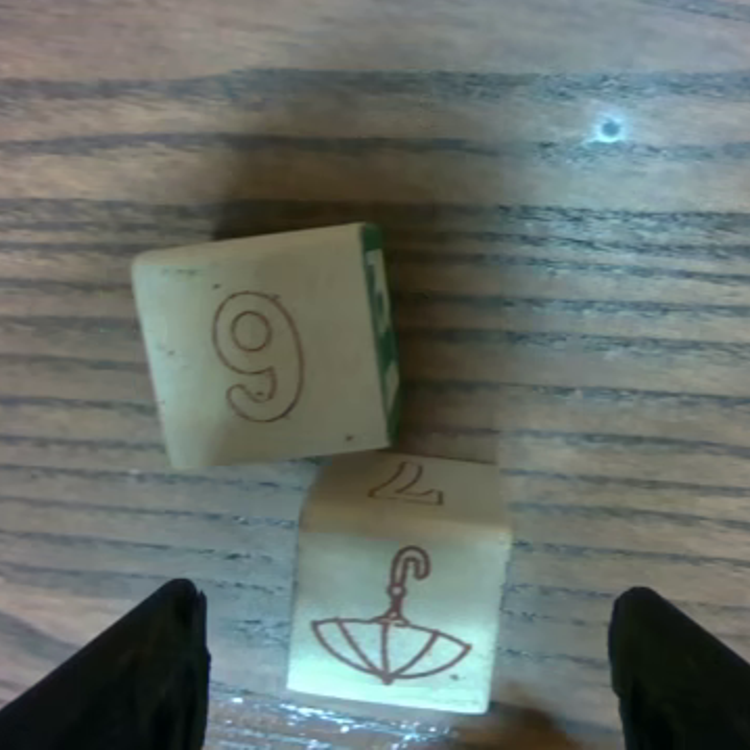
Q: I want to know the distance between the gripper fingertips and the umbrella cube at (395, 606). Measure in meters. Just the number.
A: 0.005
